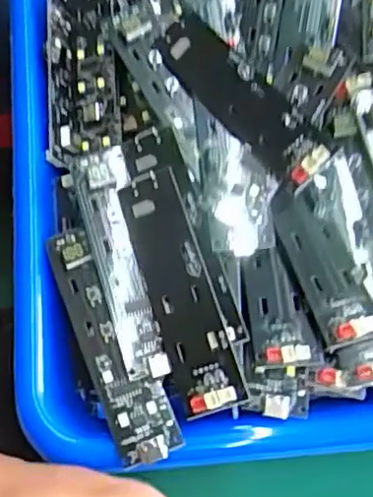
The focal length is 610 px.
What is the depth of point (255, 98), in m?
0.24
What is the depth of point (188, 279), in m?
0.22
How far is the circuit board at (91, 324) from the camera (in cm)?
23.3
